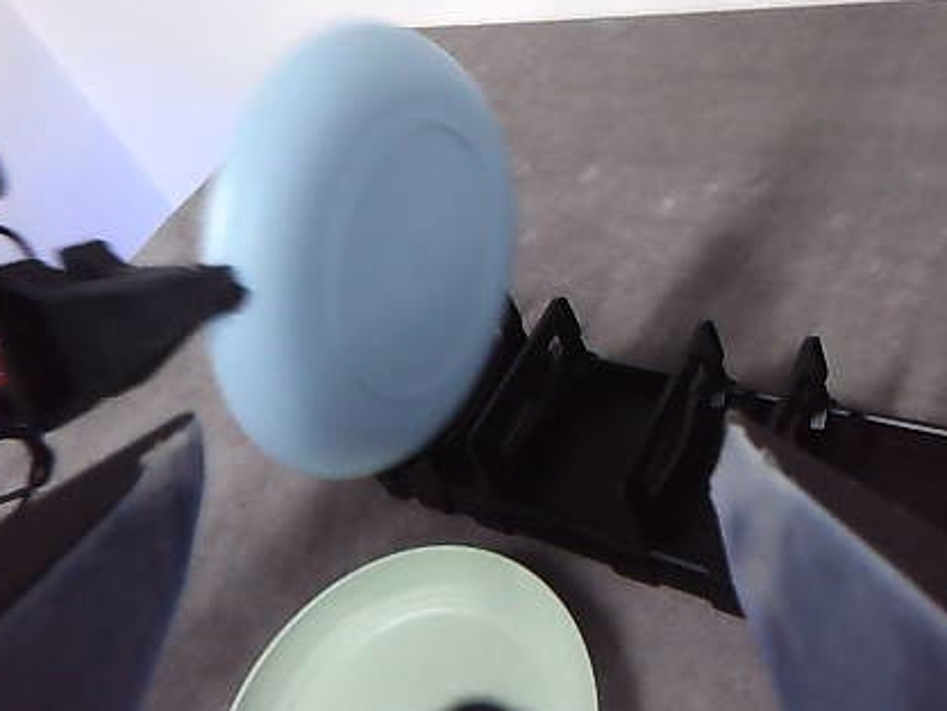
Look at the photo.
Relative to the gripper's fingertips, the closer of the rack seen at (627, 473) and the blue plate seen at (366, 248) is the blue plate.
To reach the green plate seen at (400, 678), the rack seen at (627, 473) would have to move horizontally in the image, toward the left.
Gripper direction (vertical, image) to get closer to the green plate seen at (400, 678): down.
